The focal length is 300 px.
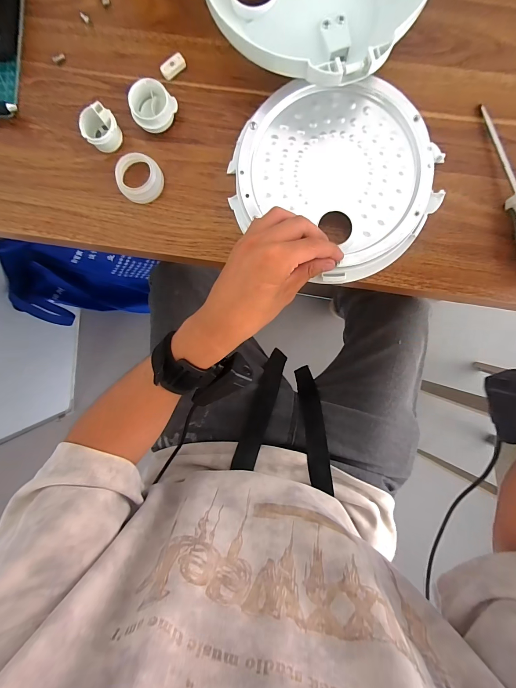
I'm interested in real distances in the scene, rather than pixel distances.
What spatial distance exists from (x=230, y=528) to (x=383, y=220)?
343mm

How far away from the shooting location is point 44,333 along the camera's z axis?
90.6 cm

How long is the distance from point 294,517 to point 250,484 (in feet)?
0.212

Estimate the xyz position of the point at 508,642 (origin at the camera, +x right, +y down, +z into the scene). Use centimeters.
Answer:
(19.4, 23.2, 23.0)

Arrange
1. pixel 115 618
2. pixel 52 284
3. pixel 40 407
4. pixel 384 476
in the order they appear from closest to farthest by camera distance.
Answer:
pixel 115 618 → pixel 384 476 → pixel 52 284 → pixel 40 407

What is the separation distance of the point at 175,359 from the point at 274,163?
21.5 centimetres

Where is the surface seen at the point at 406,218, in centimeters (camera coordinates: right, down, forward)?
(14.2, -12.0, 28.3)

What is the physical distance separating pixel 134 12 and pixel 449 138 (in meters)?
0.350

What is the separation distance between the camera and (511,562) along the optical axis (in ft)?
0.895

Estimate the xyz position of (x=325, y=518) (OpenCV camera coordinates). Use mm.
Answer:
(73, 187, 317)

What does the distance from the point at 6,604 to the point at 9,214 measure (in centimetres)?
34.4

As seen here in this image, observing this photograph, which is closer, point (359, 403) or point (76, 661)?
point (76, 661)

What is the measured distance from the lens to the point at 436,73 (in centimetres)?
29.8

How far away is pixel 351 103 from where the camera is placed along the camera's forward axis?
0.287 m

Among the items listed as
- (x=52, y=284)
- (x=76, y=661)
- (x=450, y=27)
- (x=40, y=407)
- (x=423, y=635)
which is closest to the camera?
(x=76, y=661)

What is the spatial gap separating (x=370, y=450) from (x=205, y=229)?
39.9cm

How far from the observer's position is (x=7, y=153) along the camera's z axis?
1.027 feet

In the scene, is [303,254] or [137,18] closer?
[303,254]

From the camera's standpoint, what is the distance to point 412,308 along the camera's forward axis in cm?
48.6

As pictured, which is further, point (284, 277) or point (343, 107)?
point (343, 107)

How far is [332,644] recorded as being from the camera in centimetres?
21.1

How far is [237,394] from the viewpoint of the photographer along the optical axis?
1.552ft

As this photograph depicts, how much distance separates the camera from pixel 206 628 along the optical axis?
0.674 ft
